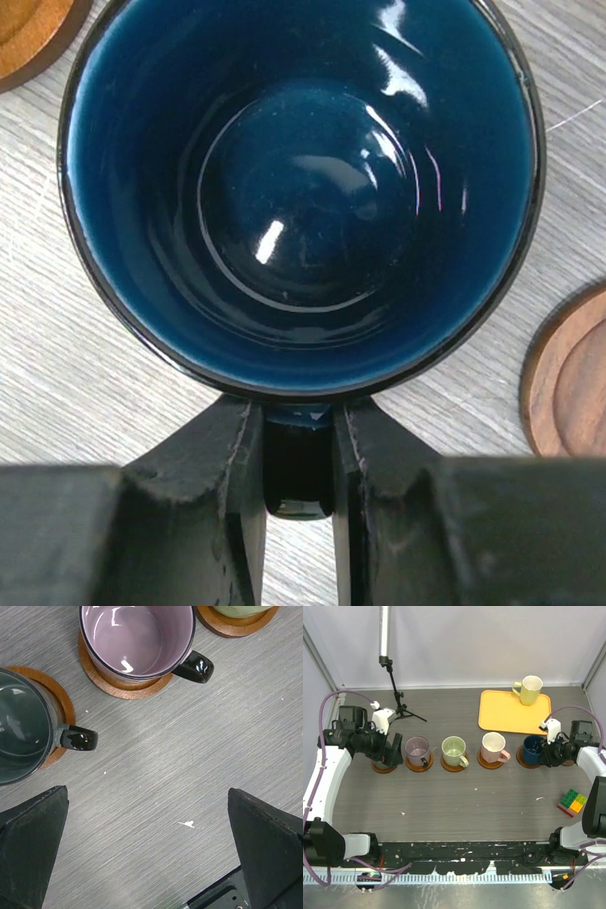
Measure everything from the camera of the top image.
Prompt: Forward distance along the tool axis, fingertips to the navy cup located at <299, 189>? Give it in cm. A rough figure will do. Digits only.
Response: 3

